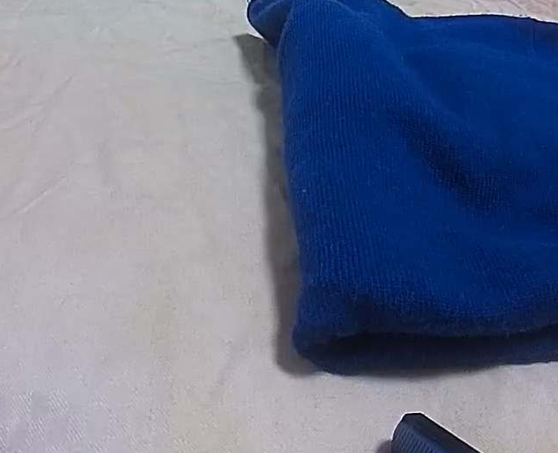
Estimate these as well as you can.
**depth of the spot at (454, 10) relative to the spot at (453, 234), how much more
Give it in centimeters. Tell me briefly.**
It's 28.4 centimetres farther away.

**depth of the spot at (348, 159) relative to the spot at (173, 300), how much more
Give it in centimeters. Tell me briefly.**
It's 4.3 centimetres farther away.

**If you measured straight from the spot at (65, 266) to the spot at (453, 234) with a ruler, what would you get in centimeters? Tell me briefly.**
They're about 12.0 centimetres apart.

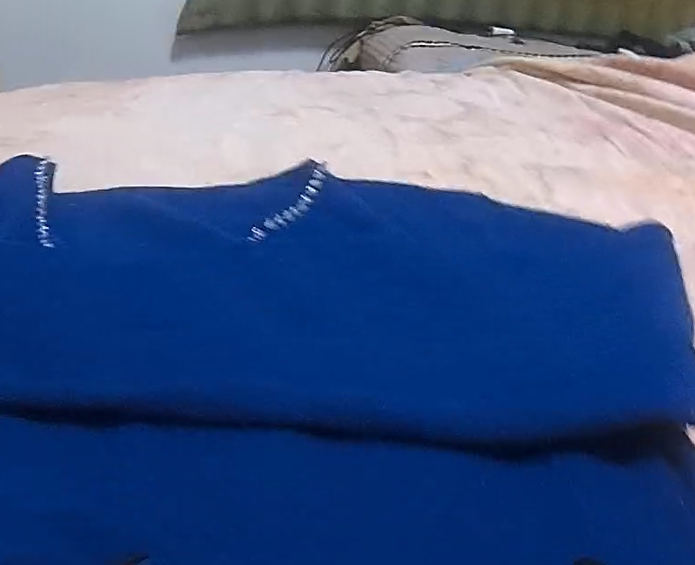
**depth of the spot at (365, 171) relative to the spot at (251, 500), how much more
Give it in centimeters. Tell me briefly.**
It's 27.7 centimetres farther away.

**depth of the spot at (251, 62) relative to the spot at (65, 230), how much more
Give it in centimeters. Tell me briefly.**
It's 112.0 centimetres farther away.

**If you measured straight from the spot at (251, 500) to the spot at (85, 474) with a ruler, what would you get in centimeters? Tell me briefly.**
They're about 5.6 centimetres apart.

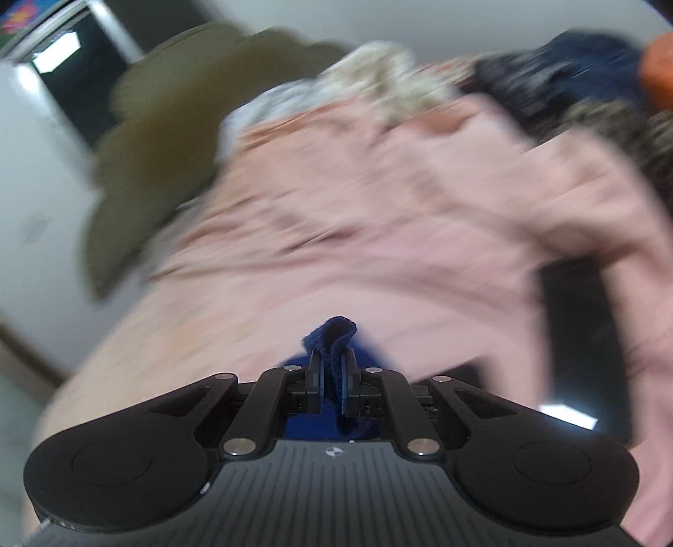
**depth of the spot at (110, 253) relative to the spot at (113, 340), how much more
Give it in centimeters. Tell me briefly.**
It's 60.2 centimetres farther away.

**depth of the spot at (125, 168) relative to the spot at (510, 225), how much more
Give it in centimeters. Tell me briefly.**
It's 94.0 centimetres farther away.

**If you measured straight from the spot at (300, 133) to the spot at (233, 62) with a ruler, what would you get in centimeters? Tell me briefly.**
They're about 118.7 centimetres apart.

